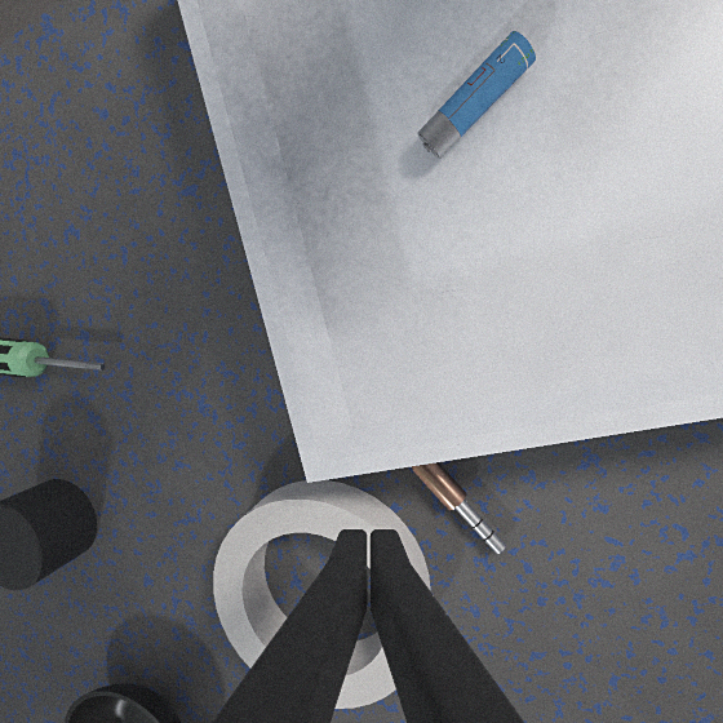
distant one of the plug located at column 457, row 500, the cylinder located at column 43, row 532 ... the cylinder
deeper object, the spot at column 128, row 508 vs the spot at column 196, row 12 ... the spot at column 128, row 508
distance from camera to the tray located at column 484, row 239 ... 20.0 centimetres
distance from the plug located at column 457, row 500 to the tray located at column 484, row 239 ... 11.8 centimetres
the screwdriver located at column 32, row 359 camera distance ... 26.3 centimetres
